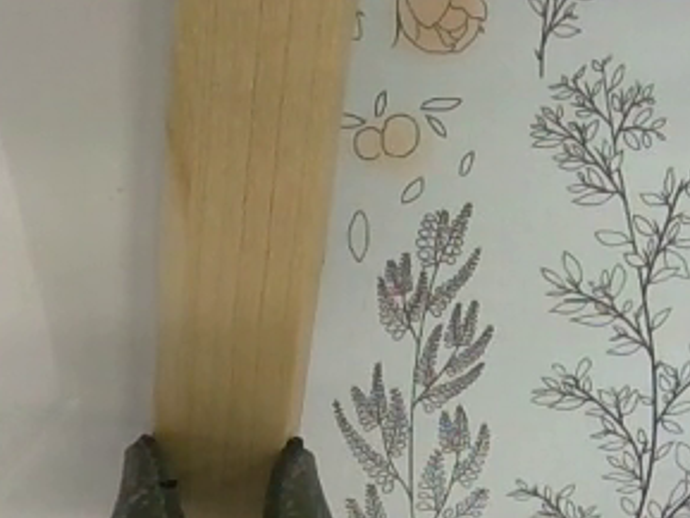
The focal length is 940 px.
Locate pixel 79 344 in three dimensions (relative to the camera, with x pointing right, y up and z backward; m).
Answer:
(-0.059, -0.019, -0.201)

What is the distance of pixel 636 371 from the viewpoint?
0.21 metres

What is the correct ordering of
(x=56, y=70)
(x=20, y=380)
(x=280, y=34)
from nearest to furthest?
(x=280, y=34)
(x=56, y=70)
(x=20, y=380)

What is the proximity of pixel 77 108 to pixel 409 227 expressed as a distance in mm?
73

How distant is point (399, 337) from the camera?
0.696ft

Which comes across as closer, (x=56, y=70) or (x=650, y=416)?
(x=56, y=70)

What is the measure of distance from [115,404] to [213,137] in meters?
0.11

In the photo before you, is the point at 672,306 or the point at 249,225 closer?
the point at 249,225

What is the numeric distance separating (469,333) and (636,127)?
0.178 ft

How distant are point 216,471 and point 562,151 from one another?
0.345 ft

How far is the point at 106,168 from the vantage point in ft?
0.61

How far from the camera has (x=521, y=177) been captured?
0.649 ft

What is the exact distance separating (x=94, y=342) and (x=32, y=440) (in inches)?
1.22

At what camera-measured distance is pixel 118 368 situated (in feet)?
0.67

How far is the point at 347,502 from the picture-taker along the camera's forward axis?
9.02 inches

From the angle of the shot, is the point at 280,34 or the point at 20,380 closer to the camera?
the point at 280,34

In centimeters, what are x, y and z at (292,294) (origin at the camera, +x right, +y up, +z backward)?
(-0.7, -0.5, -13.0)

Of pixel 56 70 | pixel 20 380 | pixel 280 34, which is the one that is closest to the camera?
pixel 280 34

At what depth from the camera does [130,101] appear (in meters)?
0.18

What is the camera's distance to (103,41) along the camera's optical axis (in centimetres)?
17.9

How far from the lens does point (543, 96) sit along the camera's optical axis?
0.19 m

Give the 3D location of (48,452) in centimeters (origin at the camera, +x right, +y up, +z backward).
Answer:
(-6.9, -4.5, -21.1)
